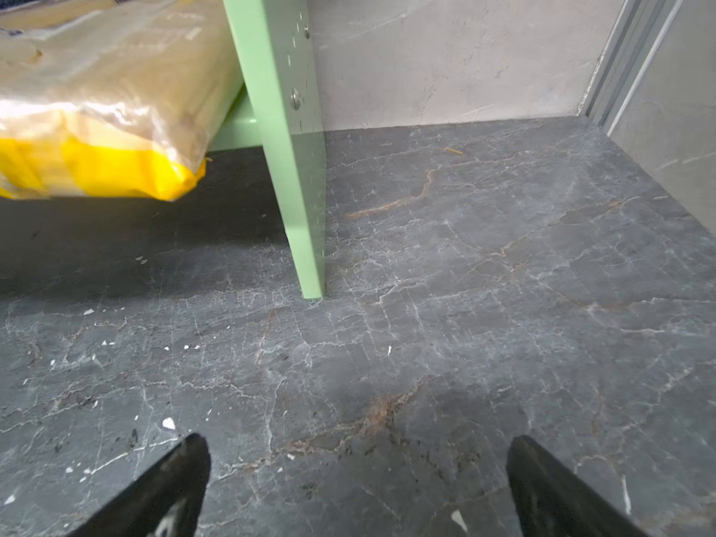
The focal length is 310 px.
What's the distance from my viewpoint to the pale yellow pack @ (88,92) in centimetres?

In camera coordinates, the pale yellow pack @ (88,92) has a depth of 8.5 cm.

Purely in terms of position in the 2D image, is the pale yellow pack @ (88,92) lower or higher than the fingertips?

The pale yellow pack @ (88,92) is higher in the 2D image.

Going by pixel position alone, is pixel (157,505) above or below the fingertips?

In the frame, pixel (157,505) is below the fingertips.

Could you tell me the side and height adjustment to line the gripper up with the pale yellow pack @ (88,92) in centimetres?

In the plane perpendicular to the gripper's axis, the tool must move to align with the pale yellow pack @ (88,92) by 7.3 cm to the left and 9.1 cm up.

